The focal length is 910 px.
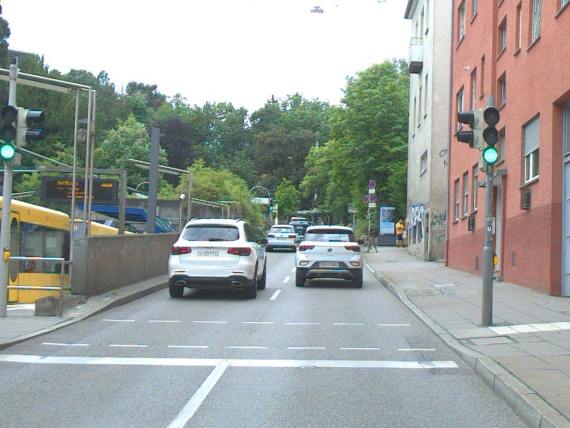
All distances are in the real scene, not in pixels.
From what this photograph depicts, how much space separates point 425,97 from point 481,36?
14.1 m

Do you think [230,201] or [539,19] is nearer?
[539,19]

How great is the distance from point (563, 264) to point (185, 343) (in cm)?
880

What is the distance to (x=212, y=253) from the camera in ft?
60.6

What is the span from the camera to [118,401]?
800cm

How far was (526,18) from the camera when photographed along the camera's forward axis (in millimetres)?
20646

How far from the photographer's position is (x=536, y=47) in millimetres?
19397

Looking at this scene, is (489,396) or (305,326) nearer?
(489,396)

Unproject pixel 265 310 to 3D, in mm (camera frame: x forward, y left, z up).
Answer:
(16638, 344, -1674)

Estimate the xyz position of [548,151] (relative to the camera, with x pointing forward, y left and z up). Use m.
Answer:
(18.10, -5.36, 1.21)

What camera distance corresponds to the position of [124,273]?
19788 mm

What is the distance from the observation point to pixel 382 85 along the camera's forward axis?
60902 mm

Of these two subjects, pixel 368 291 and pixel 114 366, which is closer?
pixel 114 366

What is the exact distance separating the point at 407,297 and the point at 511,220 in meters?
4.02

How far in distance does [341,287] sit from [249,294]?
475 centimetres

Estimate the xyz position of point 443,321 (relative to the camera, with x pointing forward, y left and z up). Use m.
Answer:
(14.06, -2.49, -1.61)

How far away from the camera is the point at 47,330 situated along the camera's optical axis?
13.0 meters

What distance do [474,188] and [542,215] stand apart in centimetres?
895

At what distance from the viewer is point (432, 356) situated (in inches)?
422

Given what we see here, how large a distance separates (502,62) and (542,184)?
6.16 m

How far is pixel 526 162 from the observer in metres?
20.5

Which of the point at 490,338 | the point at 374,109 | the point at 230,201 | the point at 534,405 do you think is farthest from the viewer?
the point at 374,109

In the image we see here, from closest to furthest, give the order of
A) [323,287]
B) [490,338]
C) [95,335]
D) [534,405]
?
[534,405], [490,338], [95,335], [323,287]
